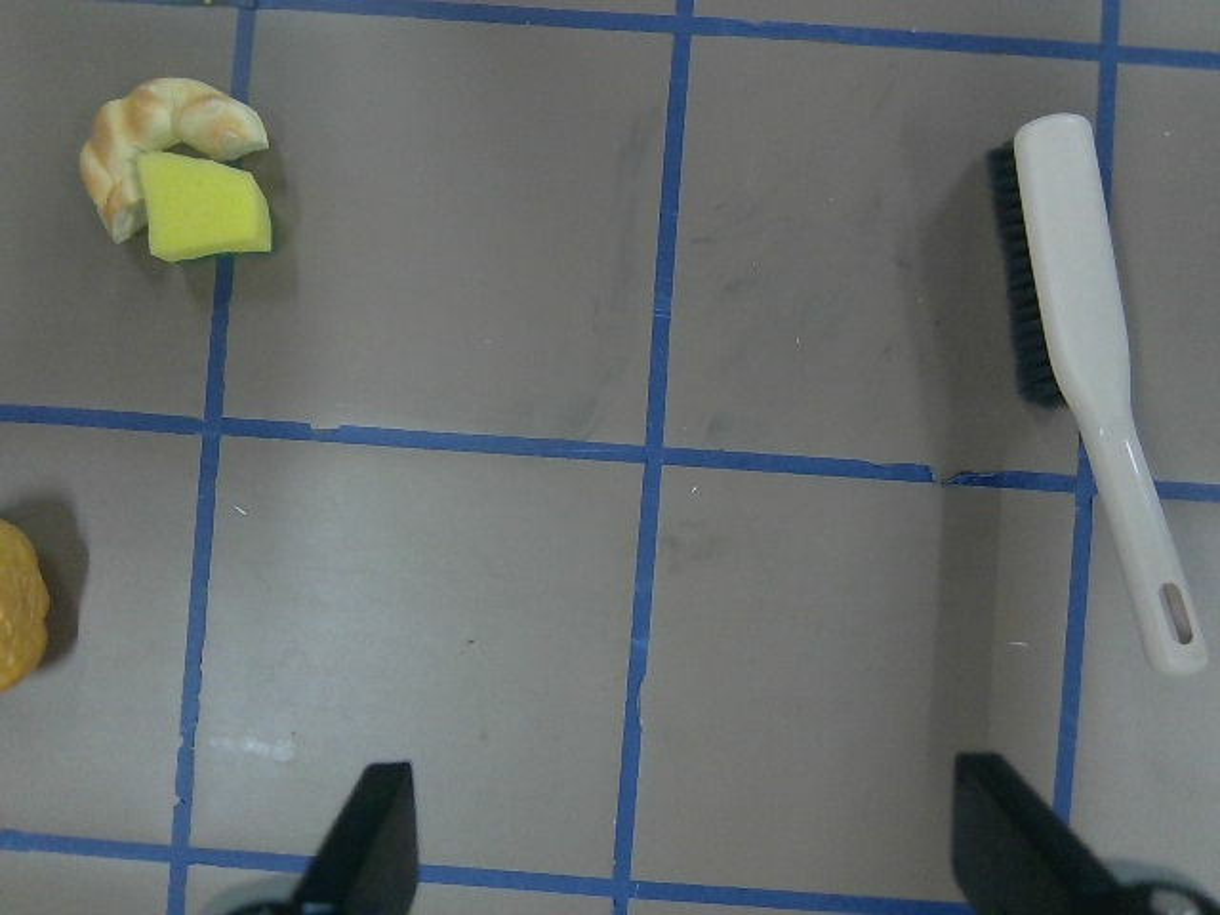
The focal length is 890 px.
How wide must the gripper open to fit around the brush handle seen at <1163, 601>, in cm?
It's about 2.6 cm across.
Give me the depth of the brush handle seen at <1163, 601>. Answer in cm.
About 42.1 cm.
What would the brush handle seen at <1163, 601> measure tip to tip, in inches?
Somewhere around 4.8 in.
